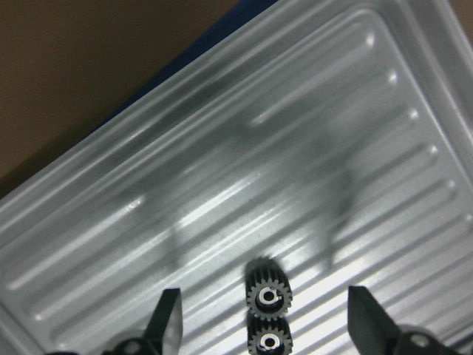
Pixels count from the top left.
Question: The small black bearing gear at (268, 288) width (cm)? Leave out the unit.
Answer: 2.0

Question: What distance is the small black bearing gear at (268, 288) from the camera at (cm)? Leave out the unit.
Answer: 16.1

